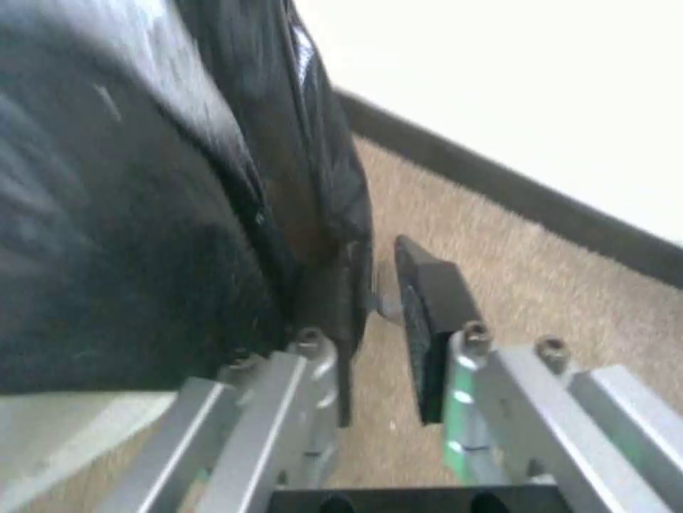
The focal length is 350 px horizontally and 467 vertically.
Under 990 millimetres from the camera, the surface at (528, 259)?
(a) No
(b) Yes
(b) Yes
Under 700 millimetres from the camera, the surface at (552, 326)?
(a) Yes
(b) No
(a) Yes
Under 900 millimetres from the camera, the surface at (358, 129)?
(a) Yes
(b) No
(a) Yes
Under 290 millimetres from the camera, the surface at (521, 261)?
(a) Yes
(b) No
(b) No
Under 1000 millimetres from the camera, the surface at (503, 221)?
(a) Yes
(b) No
(a) Yes
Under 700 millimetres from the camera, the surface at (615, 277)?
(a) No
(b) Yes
(b) Yes
